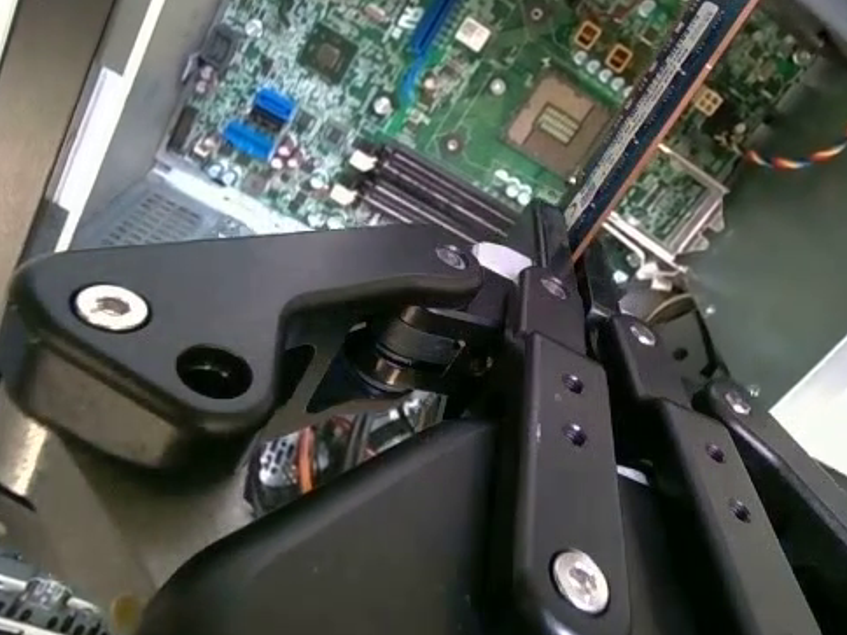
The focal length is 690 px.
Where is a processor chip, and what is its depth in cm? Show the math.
Position in the image: (559, 123)
Edges: (536, 162), (582, 92)
Apparent size = √((582 - 536)² + (162 - 92)²) = 84 px
Actual size ≈ 4.2 cm
Distance from the camera = focal length · actual size / apparent size = 690 · 4.2 / 84 = 34.5 cm
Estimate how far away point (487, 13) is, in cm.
32.1
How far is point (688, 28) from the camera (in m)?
0.136
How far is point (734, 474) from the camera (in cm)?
8.9
